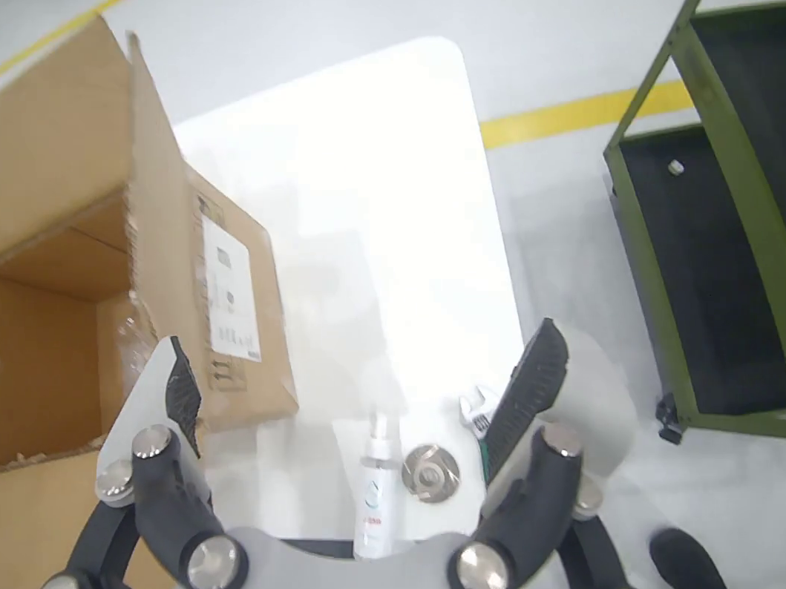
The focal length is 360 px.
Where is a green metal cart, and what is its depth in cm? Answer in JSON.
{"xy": [732, 242], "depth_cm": 70.6}
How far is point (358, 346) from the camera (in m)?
0.40
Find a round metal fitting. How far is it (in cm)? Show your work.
Pixel: (430, 473)
Endpoints: (409, 452), (452, 495)
Apparent span = sqrt((452 - 409)^2 + (495 - 452)^2) = 61 px
True span: about 5.6 cm
Distance = focal length * true span / apparent span = 360 * 5.6 / 61 = 33.0 cm
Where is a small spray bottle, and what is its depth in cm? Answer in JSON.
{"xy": [375, 489], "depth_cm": 33.4}
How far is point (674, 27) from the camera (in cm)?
52.2
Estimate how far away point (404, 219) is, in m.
0.41
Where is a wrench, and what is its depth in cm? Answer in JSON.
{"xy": [477, 414], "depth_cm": 34.6}
